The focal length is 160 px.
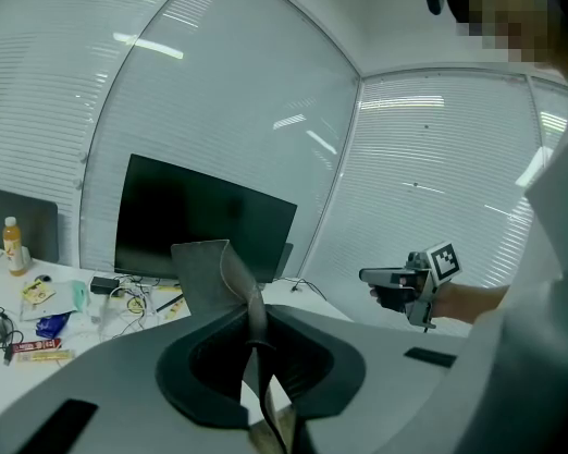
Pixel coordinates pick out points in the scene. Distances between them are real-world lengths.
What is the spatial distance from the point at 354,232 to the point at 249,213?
2.237ft

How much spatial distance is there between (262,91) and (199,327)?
2.774 ft

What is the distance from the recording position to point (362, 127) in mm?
993

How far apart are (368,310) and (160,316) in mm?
961

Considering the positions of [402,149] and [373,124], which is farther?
[373,124]

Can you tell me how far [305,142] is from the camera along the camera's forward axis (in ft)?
2.754

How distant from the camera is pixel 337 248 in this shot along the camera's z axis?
1.022 meters

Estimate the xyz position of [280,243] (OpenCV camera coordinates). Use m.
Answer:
(-0.015, 0.067, 0.673)

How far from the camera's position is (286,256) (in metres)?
0.953

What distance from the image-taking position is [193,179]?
1.353ft

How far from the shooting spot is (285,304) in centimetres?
75.9

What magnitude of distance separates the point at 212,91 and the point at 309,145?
1.851ft

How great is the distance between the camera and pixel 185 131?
471 mm

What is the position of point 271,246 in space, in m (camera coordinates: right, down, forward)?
(-0.049, 0.078, 0.649)

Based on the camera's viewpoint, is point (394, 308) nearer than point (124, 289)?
Yes

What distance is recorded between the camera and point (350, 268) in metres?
0.940

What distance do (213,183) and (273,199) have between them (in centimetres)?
22.8

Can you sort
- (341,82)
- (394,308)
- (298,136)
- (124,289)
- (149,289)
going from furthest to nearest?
(341,82)
(298,136)
(149,289)
(124,289)
(394,308)

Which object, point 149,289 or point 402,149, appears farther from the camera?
point 402,149

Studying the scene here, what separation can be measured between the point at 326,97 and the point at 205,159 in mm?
837

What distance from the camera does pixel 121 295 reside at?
33.9 centimetres

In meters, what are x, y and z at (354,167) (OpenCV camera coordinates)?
(0.464, -0.385, 1.019)

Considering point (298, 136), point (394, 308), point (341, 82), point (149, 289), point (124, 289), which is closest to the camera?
point (394, 308)
